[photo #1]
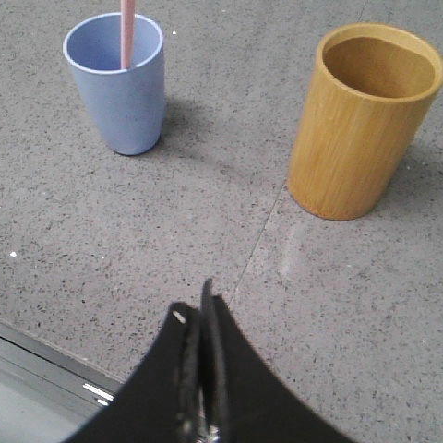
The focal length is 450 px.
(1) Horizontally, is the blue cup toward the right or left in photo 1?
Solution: left
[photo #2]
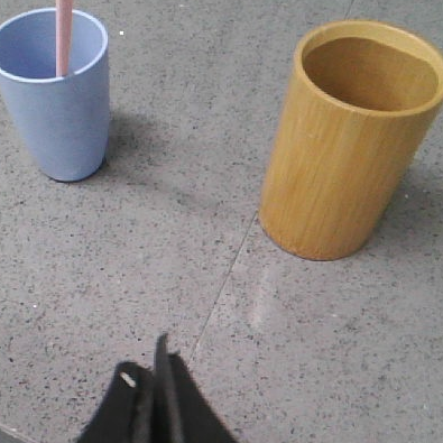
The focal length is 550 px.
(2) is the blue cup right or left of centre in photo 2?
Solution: left
